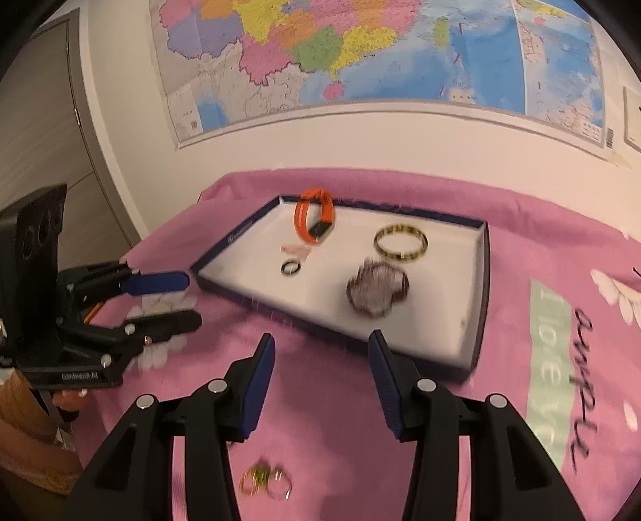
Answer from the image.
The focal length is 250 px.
1. Tell me if the spot at (199, 183) is beyond 100 centimetres from the camera.
No
2. What is the distance between the camera and the spot at (190, 202)? A rough figure will do. Spell it out.
Seventy-three centimetres
3. If I drew a straight line from the spot at (383, 232) to the spot at (306, 200), how long would it be? A rough figure will do. Spell it out.
Ten centimetres
